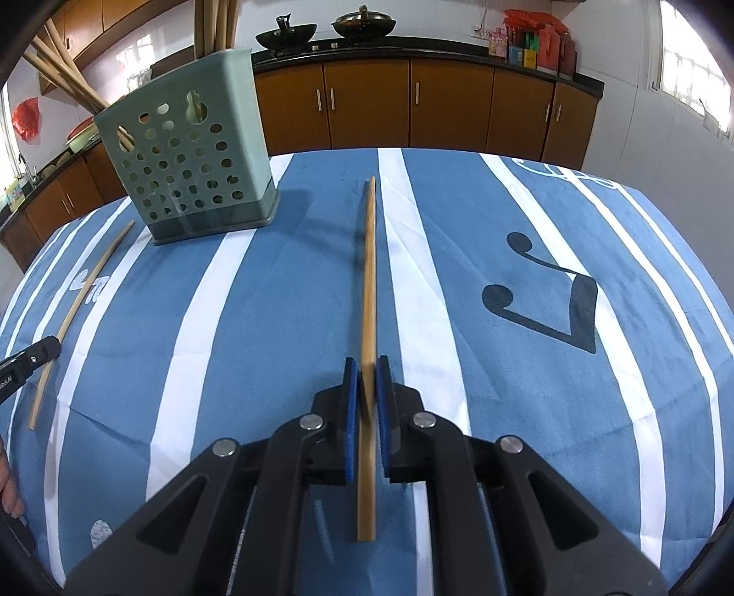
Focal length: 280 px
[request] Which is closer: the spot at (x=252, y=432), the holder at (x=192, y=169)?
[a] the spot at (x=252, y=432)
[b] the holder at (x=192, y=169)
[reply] a
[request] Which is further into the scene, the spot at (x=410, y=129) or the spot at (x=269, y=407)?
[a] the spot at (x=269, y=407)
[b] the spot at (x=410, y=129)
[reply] b
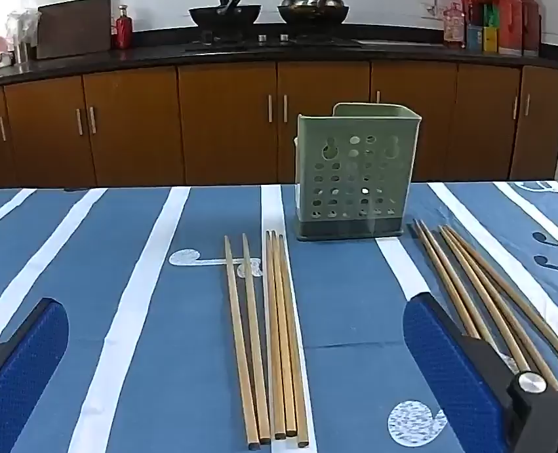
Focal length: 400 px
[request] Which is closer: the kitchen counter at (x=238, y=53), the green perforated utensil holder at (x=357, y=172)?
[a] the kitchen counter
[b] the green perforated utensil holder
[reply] b
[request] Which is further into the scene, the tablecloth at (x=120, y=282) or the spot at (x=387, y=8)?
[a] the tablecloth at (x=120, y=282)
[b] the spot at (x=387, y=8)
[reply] b
